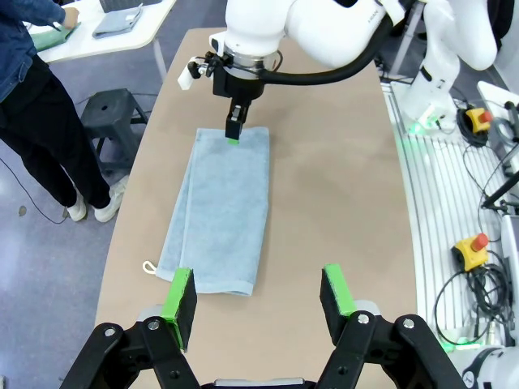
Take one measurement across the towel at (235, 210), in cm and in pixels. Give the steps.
Real span ≈ 18.2 cm
Endpoints: (177, 200), (267, 216)
Span in the image = √((267 - 177)² + (216 - 200)²) = 91 px
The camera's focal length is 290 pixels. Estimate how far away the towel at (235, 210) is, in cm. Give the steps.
Depth = focal length · real span / span in the image = 290 · 18.2 / 91 = 58.0 cm
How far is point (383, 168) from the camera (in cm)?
61.2
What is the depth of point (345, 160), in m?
0.621
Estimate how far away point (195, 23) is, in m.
2.349
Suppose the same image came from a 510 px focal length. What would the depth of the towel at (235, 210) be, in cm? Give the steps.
Depth = focal length · real span / span in the image = 510 · 18.2 / 91 = 102.0 cm
